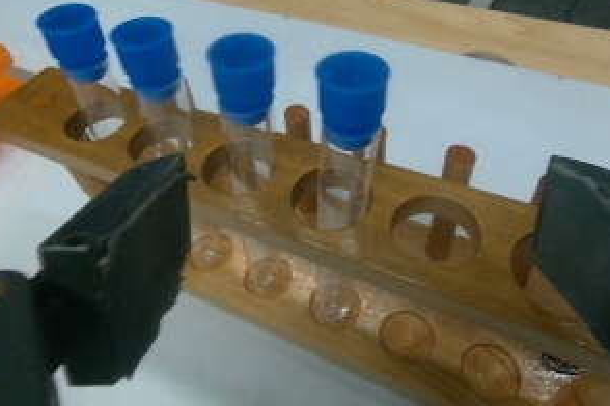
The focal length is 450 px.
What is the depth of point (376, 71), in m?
0.10
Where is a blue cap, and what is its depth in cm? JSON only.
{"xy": [351, 71], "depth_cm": 10.2}
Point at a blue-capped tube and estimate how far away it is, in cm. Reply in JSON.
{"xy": [69, 25], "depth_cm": 13.0}
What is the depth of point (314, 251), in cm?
11.8
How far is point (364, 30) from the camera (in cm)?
37.2
